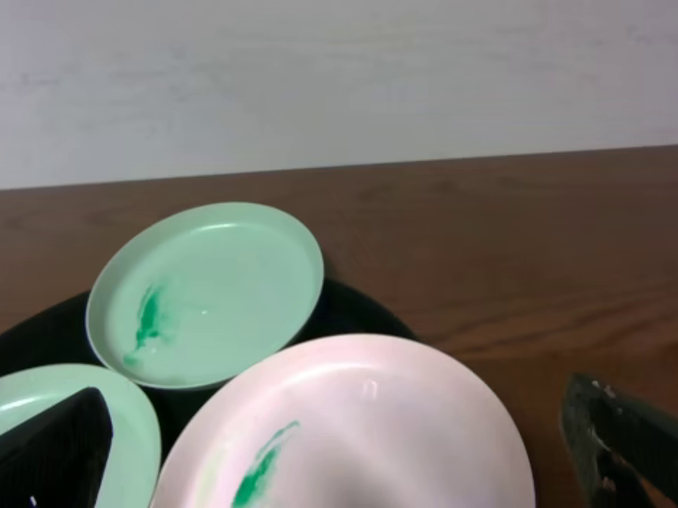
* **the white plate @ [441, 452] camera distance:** 24.1 cm.
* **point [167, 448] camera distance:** 26.9 cm.
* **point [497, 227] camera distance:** 45.6 cm.
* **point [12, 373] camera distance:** 32.4 cm.
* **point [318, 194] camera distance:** 54.9 cm.
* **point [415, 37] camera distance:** 51.5 cm.
